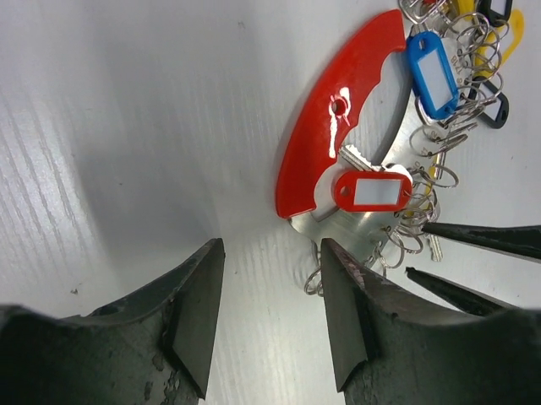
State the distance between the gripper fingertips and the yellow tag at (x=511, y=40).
20.3 centimeters.
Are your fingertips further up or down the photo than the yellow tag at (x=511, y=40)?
Down.
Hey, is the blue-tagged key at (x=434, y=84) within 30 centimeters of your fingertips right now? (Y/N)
Y.
